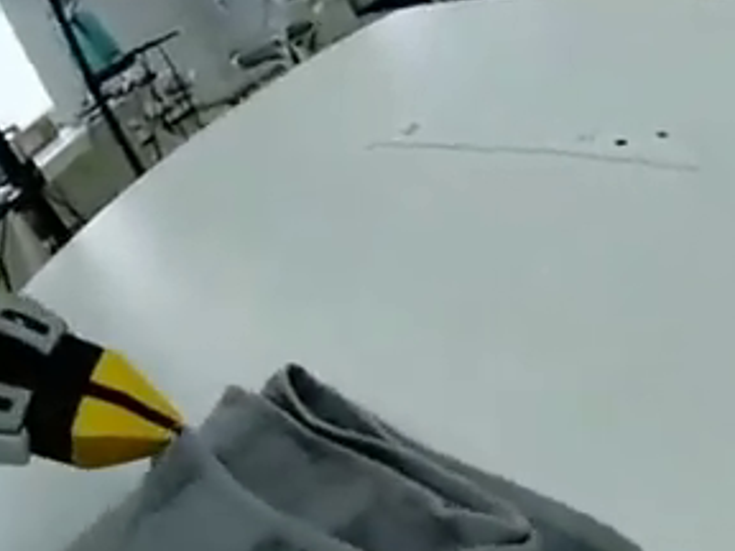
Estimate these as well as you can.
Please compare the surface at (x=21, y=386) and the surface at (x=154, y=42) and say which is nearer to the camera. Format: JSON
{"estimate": "surface at (x=21, y=386)"}

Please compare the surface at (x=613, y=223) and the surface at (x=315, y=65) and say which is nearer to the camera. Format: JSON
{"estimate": "surface at (x=613, y=223)"}

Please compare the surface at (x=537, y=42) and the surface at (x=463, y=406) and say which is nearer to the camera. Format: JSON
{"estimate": "surface at (x=463, y=406)"}

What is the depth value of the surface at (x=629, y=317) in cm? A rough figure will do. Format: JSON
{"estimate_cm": 23}

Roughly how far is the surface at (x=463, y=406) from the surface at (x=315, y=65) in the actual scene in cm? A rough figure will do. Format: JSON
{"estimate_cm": 82}

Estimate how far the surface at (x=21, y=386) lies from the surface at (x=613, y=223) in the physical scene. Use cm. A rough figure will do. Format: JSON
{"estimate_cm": 32}

